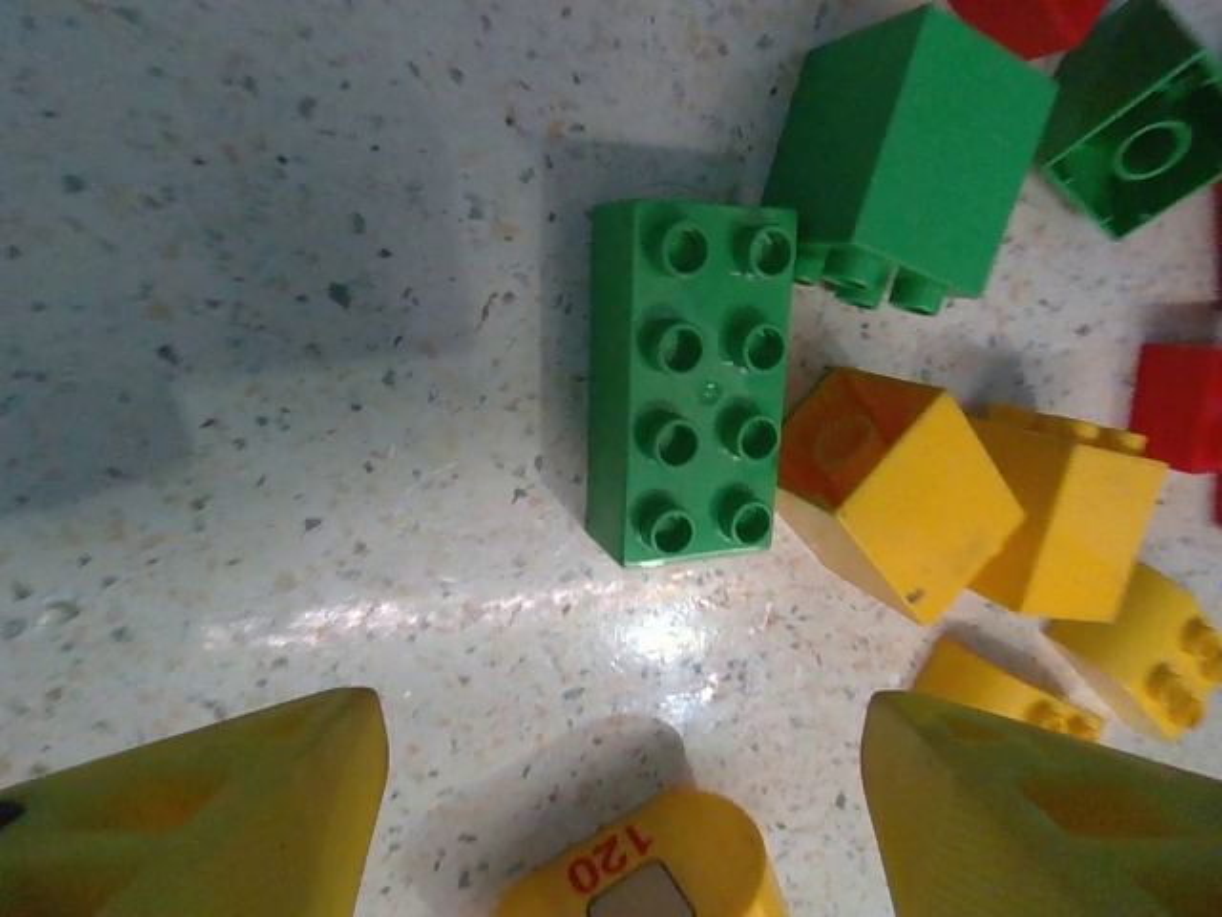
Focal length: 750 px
If the photo were cut along a vertical line running between the red lego located at (1177, 400) and the green brick located at (690, 277), which piece would hold the red lego located at (1177, 400), the right or left one? Answer: Right
If the green brick located at (690, 277) slid into the red lego located at (1177, 400), which way would the red lego located at (1177, 400) get knocked from the camera's view, left or right? Answer: Right
Assuming identical actual sizes, which would cover more pixels: the red lego located at (1177, 400) or the green brick located at (690, 277)? Answer: The green brick
